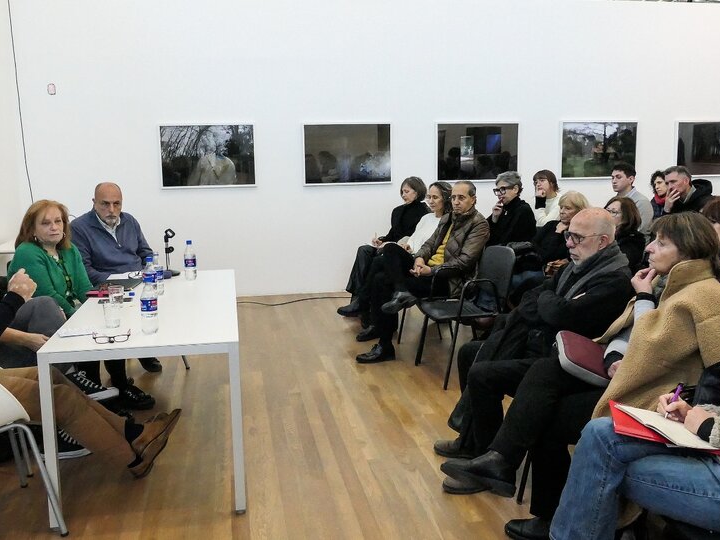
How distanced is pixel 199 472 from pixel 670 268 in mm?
2295

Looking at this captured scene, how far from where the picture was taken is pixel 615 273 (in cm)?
305

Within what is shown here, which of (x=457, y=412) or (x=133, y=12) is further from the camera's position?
(x=133, y=12)

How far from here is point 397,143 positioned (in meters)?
7.49

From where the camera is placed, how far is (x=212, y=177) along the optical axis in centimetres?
717

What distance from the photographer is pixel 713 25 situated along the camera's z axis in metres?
7.97

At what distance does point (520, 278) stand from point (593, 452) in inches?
138

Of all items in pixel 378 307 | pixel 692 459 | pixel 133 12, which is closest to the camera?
pixel 692 459

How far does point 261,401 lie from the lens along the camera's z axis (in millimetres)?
4242

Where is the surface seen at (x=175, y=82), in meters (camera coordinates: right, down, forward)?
(-1.90, -1.93, 6.95)

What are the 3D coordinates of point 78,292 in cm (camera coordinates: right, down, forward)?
(-180, 14, 429)

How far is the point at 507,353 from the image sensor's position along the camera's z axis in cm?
331

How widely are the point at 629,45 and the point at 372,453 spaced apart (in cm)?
631

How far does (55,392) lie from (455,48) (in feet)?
19.5

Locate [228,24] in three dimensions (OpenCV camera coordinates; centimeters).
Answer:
(-135, -252, 696)

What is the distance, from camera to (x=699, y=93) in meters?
8.06

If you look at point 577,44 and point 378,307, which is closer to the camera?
point 378,307

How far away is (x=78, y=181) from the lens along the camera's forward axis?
6890mm

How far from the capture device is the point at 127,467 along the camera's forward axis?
10.4 ft

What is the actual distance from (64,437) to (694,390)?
9.33ft

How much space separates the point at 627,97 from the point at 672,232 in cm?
587

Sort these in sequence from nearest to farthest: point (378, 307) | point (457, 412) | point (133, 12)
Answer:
point (457, 412) → point (378, 307) → point (133, 12)
